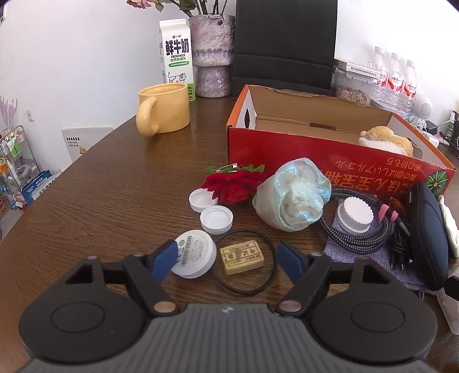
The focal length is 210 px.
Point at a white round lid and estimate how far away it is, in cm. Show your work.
Position in the image: (196, 256)
Edge pixels: (191, 279), (198, 229)
Apparent size = √((198 - 191)² + (279 - 229)²) = 50 px
Actual size ≈ 3.8 cm
Distance from the camera = focal length · actual size / apparent size = 210 · 3.8 / 50 = 16.0 cm
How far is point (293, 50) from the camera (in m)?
0.43
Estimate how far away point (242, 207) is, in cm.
21.9
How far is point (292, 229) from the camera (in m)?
0.16
